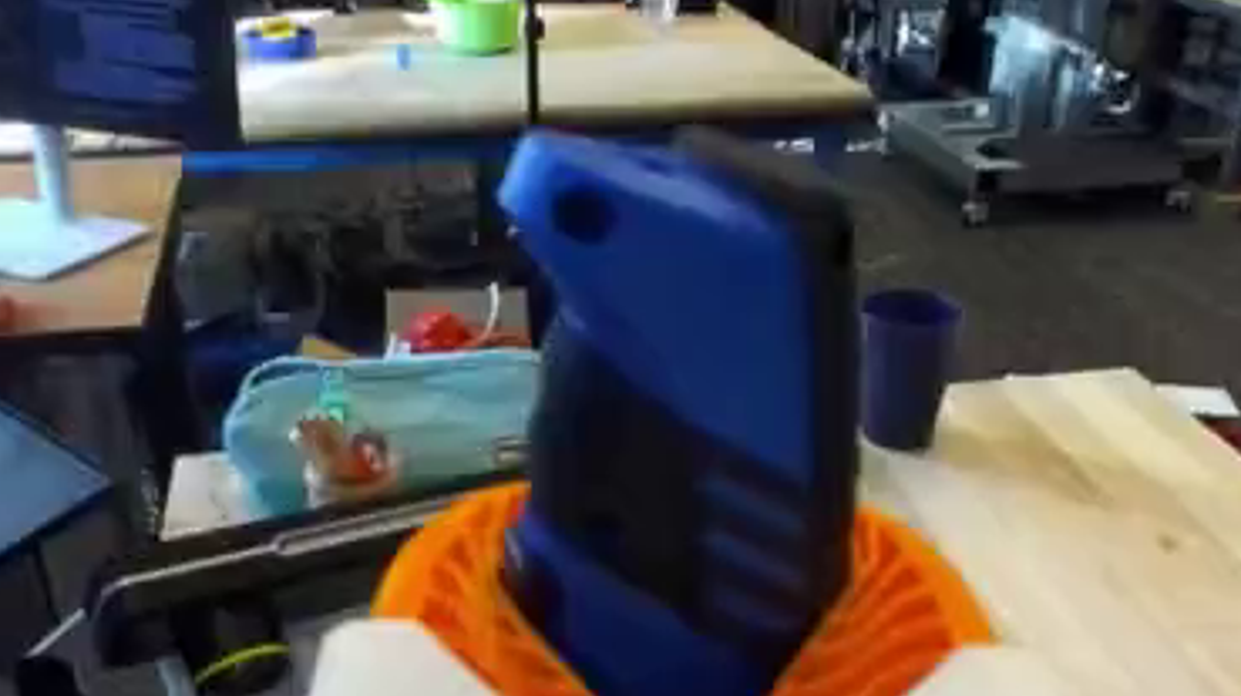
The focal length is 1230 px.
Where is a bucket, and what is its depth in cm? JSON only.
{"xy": [479, 1], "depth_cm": 254.2}
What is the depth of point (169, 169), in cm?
177.6
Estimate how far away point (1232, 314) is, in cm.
353.7
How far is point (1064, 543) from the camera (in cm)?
83.8
